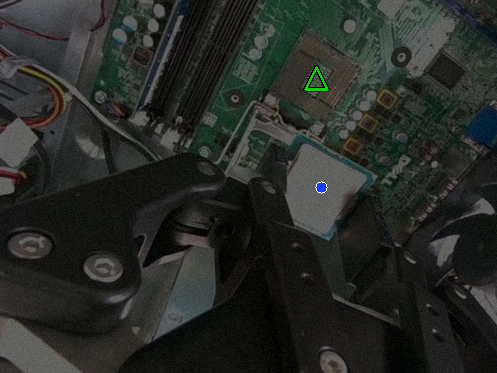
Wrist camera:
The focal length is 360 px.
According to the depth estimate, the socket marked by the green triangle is 8.8 in from the camera.
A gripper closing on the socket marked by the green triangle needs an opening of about 1.6 in.
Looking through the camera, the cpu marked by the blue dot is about 6.0 in away.
